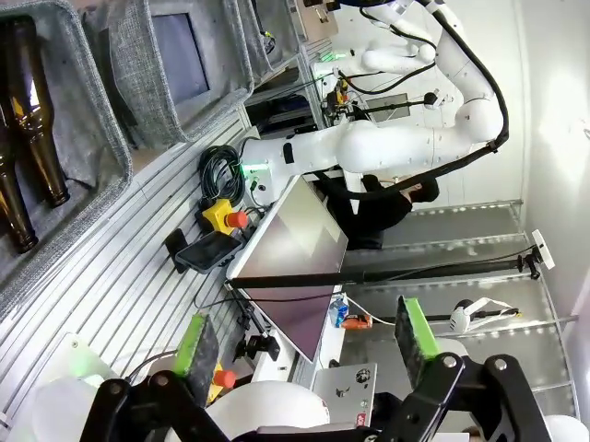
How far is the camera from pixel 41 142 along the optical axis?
239 mm

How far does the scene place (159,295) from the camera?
1.992 feet

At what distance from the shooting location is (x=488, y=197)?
143.25 inches

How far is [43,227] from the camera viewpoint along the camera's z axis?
10.51 inches

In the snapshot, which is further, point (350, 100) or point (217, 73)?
point (350, 100)

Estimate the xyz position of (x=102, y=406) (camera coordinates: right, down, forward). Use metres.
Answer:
(-0.057, 0.054, 0.077)

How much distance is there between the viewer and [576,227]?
2140mm

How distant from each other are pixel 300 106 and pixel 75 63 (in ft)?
7.672

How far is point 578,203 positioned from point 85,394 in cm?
317.8

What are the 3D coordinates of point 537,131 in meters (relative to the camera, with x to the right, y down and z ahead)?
(2.506, -0.981, 2.708)

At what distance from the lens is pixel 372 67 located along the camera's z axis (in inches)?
68.97

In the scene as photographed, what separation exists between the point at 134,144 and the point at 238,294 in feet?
1.670

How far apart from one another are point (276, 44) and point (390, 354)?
100.37 inches

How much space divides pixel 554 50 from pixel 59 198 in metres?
3.155

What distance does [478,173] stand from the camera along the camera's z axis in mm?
3476

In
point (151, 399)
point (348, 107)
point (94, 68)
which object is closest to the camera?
point (151, 399)

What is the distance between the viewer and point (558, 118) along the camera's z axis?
7.083 ft

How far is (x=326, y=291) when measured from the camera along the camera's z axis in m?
1.103

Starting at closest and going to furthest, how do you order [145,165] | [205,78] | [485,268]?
[145,165] < [485,268] < [205,78]

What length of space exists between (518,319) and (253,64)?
3.129 metres

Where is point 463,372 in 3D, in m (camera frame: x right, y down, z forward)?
(0.054, 0.047, 0.091)

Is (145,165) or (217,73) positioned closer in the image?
(145,165)

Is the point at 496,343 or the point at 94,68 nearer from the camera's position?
the point at 94,68
